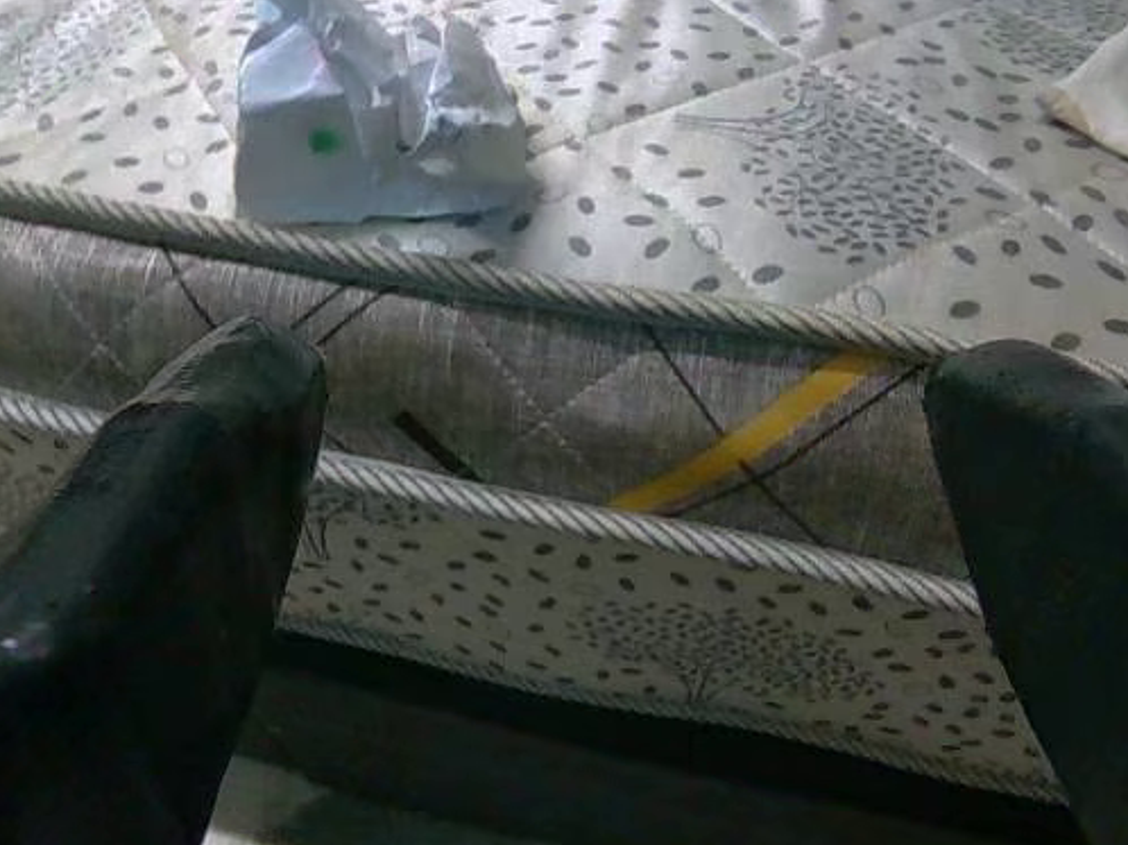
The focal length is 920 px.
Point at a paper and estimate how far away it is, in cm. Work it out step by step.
Position in the image: (368, 123)
Edges: (241, 78), (499, 78)
Apparent size = 499 - 241 = 258 px
Actual size ≈ 7.2 cm
Distance = focal length * actual size / apparent size = 920 * 7.2 / 258 = 25.7 cm
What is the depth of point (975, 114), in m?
0.32
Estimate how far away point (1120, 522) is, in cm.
6.9
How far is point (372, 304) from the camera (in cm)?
27.1
